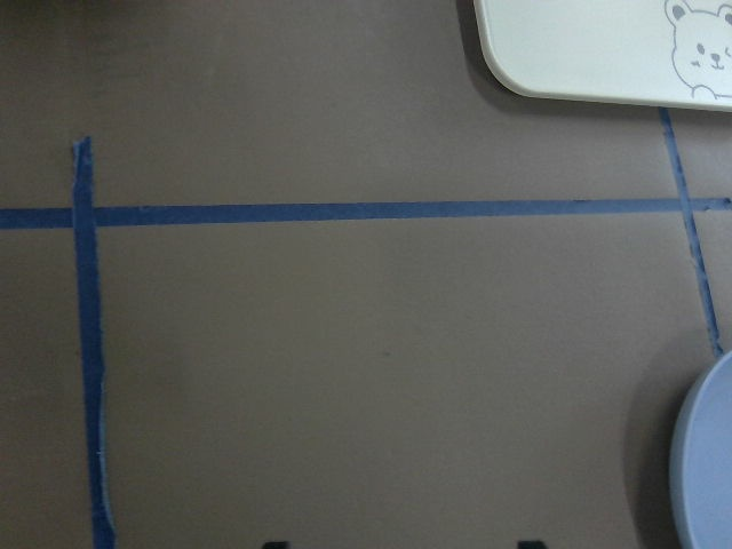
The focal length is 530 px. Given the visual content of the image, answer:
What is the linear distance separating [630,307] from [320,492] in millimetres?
238

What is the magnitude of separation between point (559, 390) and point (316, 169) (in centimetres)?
19.8

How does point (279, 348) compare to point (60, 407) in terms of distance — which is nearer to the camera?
point (60, 407)

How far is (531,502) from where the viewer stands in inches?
12.08

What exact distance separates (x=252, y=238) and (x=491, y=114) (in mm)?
178

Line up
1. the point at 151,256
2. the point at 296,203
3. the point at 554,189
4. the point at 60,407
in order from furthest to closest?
the point at 554,189 → the point at 296,203 → the point at 151,256 → the point at 60,407

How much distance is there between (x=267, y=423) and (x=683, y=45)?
42.2 cm

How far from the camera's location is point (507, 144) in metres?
0.35

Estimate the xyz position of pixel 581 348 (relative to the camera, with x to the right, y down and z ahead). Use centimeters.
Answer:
(13.7, 4.5, 33.9)

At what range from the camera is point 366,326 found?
292 mm

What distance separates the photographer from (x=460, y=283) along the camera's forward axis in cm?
31.7

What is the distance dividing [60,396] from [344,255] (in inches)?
6.00

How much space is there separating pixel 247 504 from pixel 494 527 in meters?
0.14

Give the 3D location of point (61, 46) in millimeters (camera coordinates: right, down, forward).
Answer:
(-152, -115, 264)

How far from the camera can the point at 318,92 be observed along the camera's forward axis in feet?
1.01

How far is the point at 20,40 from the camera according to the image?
25.8 cm

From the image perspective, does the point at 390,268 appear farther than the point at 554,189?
No

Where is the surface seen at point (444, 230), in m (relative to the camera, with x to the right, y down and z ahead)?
(0.047, -0.028, 0.319)

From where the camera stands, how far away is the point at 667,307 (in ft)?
1.22

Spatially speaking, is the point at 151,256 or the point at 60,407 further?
the point at 151,256

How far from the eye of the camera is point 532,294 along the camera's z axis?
0.33 m

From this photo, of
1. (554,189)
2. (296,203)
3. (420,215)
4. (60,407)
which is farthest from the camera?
(554,189)

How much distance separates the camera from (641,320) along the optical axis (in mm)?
360
